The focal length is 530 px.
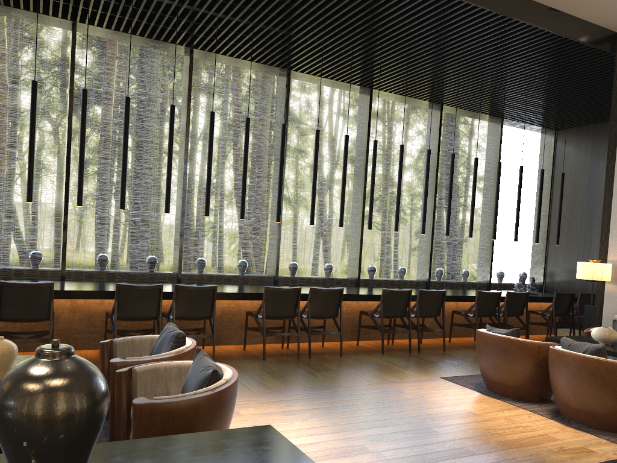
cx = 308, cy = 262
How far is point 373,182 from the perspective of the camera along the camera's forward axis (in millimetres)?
7513

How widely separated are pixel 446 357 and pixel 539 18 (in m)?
4.10

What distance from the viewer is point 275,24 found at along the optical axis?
6.57 meters

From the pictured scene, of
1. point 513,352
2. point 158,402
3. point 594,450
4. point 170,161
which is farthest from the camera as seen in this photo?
point 170,161

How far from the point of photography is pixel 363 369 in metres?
5.81

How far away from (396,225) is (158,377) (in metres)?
5.23

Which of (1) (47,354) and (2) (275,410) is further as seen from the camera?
(2) (275,410)

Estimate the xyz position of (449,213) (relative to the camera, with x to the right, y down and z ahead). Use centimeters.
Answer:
(217, -77, 818)

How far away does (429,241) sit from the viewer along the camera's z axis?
9.60m

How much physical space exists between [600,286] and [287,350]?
400cm

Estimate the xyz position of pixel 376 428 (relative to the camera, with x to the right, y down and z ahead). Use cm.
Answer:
(51, 123, 395)

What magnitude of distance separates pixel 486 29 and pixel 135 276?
543 cm

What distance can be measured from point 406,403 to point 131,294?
2.86 metres

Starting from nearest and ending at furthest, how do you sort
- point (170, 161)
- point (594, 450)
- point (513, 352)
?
point (594, 450)
point (513, 352)
point (170, 161)

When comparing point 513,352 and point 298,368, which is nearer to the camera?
point 513,352

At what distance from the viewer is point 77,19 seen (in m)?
6.64

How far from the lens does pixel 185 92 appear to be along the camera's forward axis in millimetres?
7471

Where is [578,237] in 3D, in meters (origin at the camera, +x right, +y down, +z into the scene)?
(5.23, -0.50, 10.32)

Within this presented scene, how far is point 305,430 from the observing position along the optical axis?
3829 mm

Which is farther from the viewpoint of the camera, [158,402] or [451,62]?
[451,62]

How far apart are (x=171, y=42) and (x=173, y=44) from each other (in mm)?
57

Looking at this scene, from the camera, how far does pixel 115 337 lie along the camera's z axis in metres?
5.26

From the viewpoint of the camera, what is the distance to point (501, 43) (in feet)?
21.5
